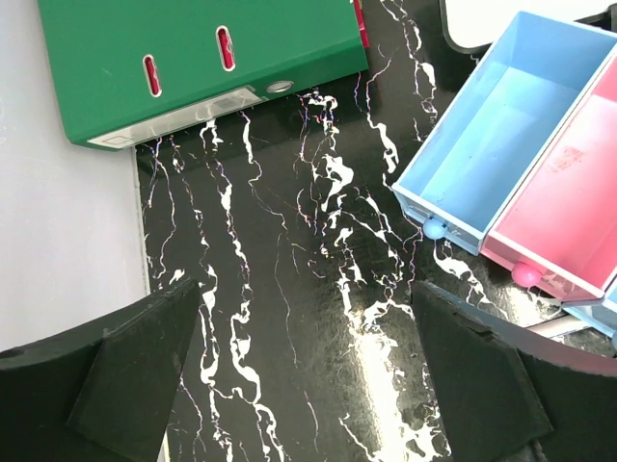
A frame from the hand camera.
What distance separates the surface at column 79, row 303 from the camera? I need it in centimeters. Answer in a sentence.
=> The surface at column 79, row 303 sits 37.7 centimeters from the camera.
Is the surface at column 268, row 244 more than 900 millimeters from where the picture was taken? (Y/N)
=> N.
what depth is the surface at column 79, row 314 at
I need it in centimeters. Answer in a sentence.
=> The surface at column 79, row 314 appears at a camera distance of 37.4 centimeters.
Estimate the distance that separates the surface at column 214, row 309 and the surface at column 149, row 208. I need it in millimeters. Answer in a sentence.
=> A string stretched from the surface at column 214, row 309 to the surface at column 149, row 208 would measure 147 millimeters.
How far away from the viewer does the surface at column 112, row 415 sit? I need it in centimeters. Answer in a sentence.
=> The estimated depth of the surface at column 112, row 415 from the camera is 8.4 centimeters.
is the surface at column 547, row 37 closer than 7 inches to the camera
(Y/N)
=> N.
